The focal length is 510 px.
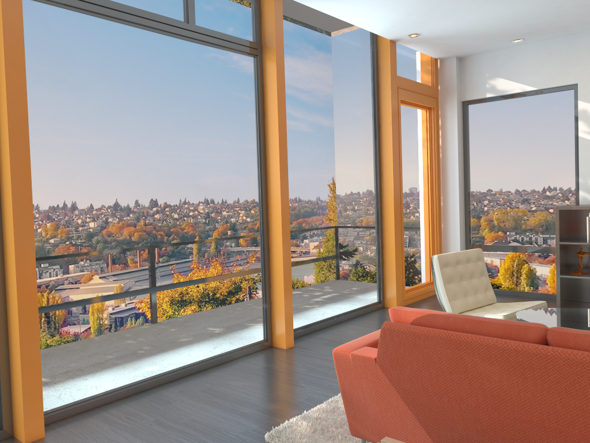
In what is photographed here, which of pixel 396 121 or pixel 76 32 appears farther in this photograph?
pixel 396 121

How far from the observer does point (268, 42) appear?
14.8ft

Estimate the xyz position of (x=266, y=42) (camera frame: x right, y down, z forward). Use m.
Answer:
(-0.25, -1.55, 4.54)

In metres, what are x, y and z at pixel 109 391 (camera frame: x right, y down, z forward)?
(-1.27, 1.19, 3.50)

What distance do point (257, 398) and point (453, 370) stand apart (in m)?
1.81

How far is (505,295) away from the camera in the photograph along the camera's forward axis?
660cm

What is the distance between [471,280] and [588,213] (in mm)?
2316

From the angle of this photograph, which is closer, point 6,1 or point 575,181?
point 6,1

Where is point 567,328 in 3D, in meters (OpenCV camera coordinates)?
(0.98, 0.40, 1.83)

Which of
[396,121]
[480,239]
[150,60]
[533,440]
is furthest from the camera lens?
[480,239]

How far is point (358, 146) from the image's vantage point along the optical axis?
579 cm

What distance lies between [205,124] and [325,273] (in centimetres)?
207

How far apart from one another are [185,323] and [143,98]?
5.66 ft

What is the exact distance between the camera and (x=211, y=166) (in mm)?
4183

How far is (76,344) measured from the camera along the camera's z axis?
3.33m

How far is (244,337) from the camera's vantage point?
4455 millimetres

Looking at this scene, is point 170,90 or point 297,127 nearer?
point 170,90

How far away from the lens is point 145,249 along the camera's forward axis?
372 centimetres

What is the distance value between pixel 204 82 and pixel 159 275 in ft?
5.19

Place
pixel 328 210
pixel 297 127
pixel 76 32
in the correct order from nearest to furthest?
pixel 76 32, pixel 297 127, pixel 328 210

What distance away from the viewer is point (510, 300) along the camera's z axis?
20.6 feet

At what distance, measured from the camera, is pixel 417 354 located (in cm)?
210

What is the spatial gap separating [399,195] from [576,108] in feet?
7.55
